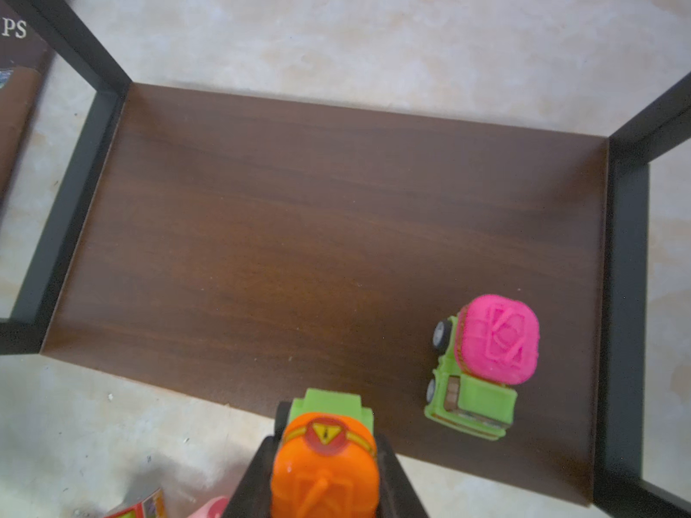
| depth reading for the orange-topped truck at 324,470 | 6.1 cm |
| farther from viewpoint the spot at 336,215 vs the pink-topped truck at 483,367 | The spot at 336,215 |
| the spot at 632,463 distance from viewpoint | 12.2 cm |
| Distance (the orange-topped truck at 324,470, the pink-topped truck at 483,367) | 7.0 cm |
